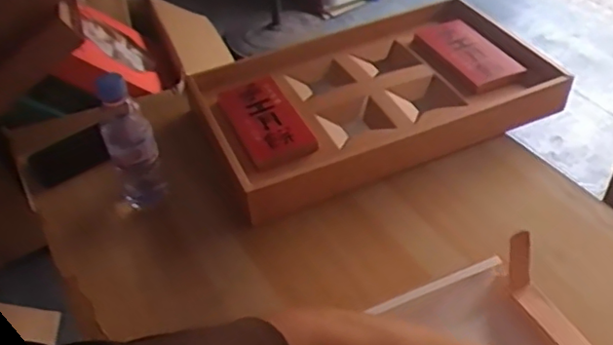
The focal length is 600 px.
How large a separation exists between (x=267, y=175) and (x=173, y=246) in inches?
5.45

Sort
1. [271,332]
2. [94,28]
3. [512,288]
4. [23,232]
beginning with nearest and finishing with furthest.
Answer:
1. [271,332]
2. [512,288]
3. [23,232]
4. [94,28]

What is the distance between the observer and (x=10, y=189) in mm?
1255

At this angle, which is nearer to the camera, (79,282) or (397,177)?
(79,282)

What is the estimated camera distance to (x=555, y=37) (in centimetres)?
255.5

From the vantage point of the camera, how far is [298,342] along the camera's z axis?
1.506 feet

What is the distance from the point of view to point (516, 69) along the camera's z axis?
2.900 feet

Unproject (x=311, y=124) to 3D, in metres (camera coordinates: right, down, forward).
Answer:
(0.007, -0.064, 0.804)

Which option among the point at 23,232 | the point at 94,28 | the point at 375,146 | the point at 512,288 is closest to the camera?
the point at 512,288

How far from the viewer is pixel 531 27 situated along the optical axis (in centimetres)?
262.3

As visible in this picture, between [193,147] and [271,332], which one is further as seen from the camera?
[193,147]

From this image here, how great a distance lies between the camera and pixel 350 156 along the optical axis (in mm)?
742

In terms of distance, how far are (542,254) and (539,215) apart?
56mm

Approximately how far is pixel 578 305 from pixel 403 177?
0.834ft

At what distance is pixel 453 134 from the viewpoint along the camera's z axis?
79.3 cm

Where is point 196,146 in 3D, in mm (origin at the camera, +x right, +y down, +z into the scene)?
(-172, -40, 947)

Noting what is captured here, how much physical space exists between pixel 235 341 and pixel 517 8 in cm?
265.4

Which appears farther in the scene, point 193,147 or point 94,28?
point 94,28

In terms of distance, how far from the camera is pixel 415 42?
95.2 cm

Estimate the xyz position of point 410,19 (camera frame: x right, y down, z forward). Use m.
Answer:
(0.171, -0.249, 0.988)

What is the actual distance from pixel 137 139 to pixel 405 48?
0.456 meters

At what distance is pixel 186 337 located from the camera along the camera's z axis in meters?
0.423

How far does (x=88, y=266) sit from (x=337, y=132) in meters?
0.359
